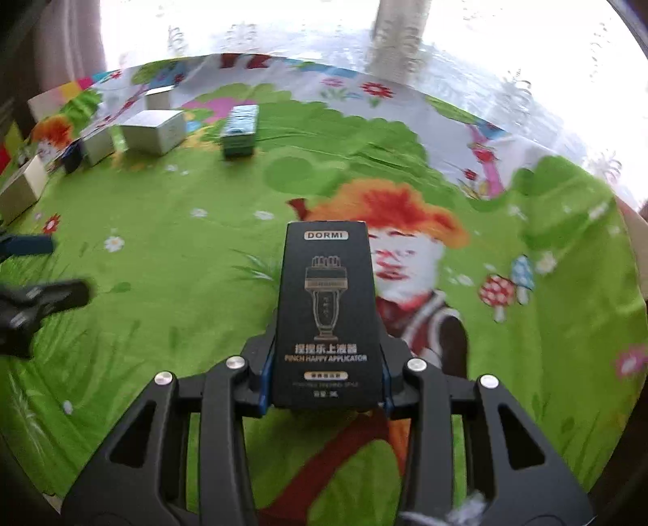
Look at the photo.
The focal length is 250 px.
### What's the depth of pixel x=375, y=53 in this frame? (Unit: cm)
around 27.5 centimeters

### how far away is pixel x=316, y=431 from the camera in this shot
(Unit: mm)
around 95 millimeters

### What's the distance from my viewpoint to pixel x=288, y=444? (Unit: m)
around 0.089 meters

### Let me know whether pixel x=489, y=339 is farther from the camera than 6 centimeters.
yep

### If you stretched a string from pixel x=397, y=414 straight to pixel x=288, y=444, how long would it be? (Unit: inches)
around 2.4 inches

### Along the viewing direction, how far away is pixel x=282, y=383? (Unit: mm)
around 73 millimeters

